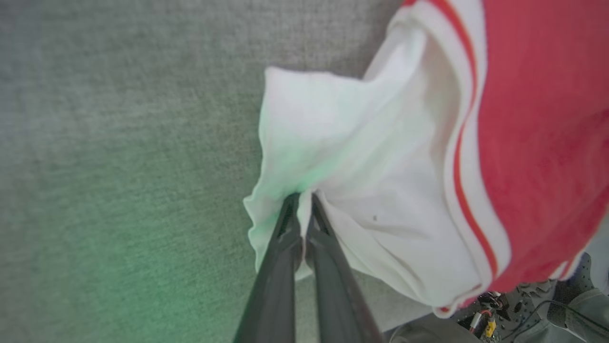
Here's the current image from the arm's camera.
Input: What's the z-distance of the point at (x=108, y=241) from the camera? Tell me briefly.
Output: Estimated at 7.1cm.
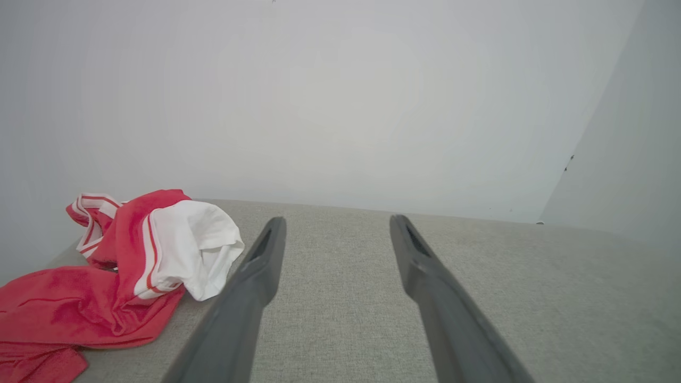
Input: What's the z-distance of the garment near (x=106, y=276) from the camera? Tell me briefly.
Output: Estimated at 20.2cm.
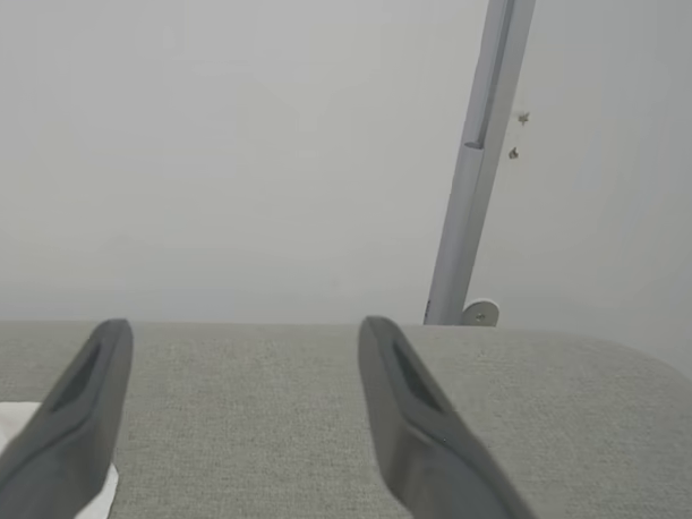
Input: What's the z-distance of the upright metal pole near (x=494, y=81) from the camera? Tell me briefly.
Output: Estimated at 55.8cm.
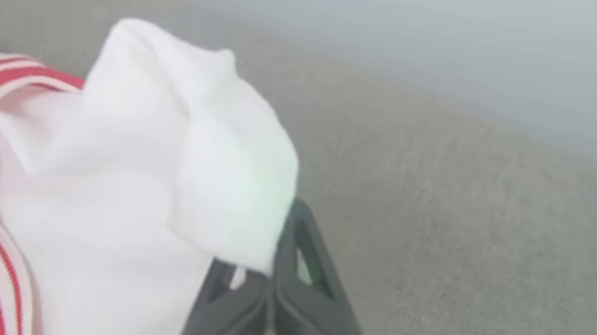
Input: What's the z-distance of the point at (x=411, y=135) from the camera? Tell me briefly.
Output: Estimated at 32.9cm.
